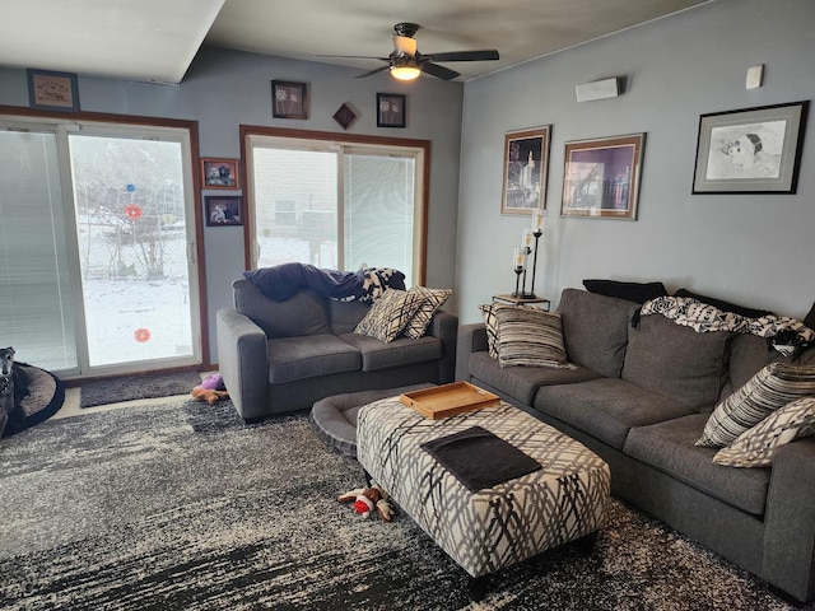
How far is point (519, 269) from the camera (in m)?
4.270
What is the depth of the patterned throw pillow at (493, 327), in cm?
362.9
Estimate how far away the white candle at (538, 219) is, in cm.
425.8
